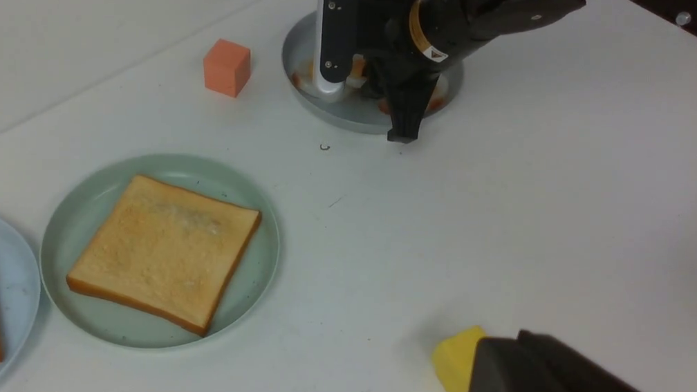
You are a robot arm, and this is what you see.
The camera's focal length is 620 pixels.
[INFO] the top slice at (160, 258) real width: 0.114 m.
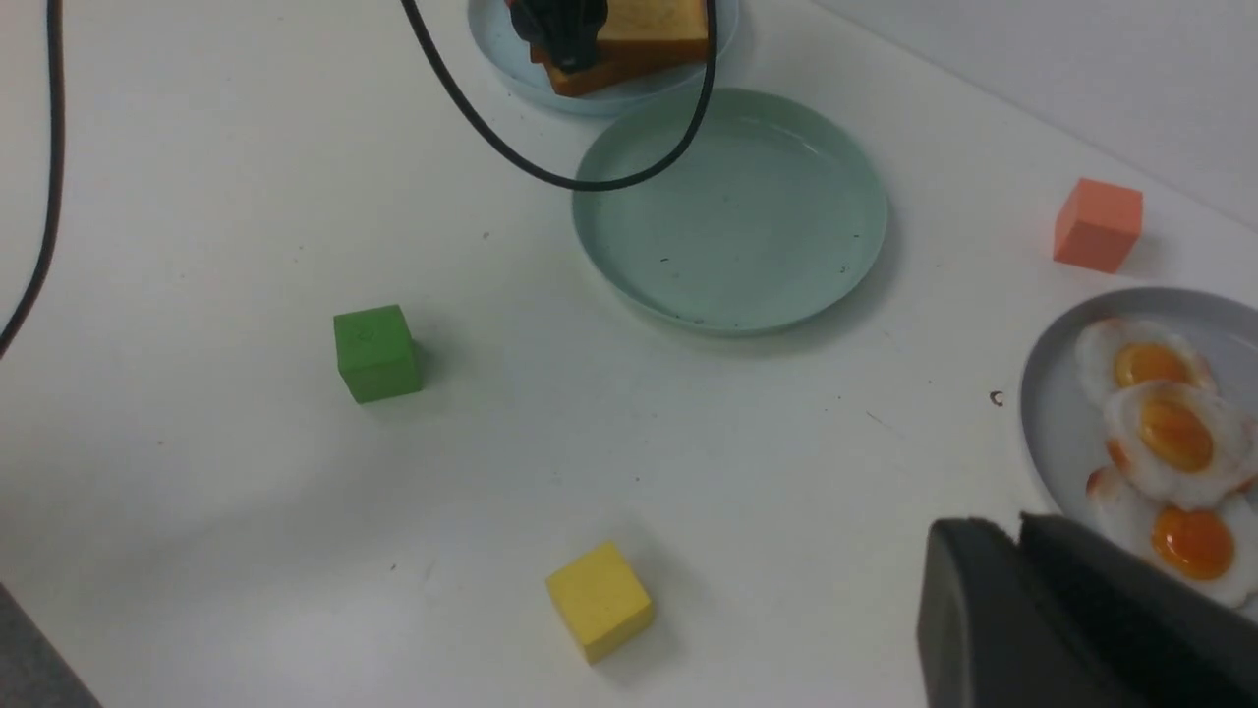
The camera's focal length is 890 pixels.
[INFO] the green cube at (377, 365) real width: 0.038 m.
